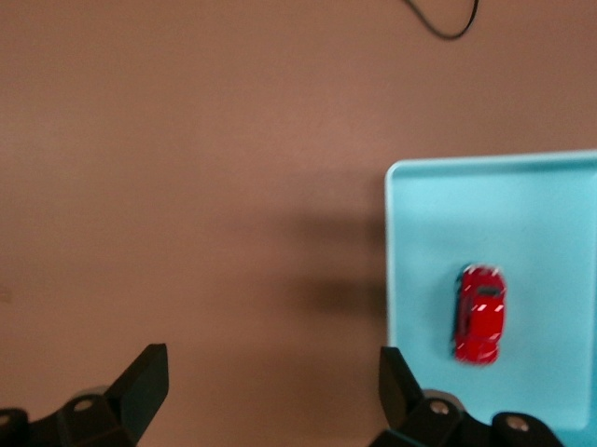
Tell me how long the red beetle toy is, end to end. A rough figure will do. 10 cm
